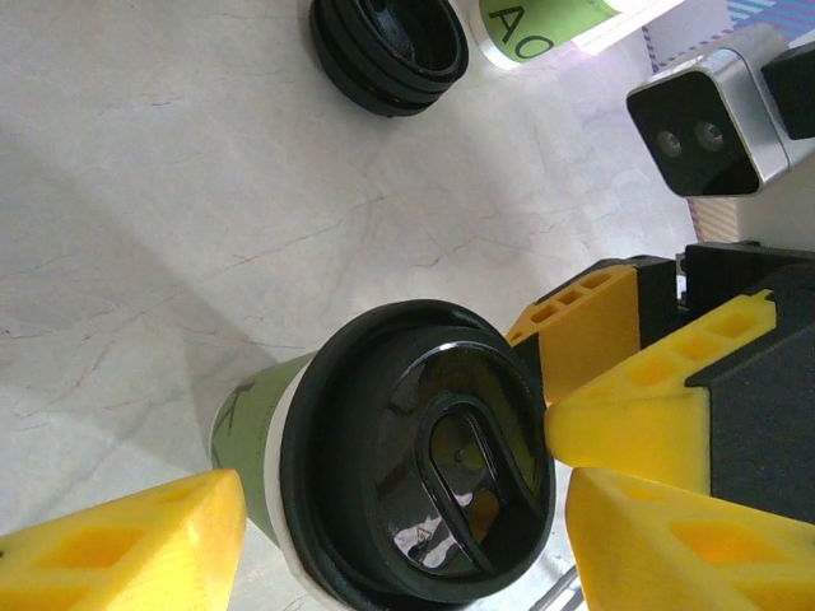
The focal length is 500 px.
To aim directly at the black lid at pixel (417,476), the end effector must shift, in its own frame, down.
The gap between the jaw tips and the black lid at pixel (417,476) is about 44 mm.
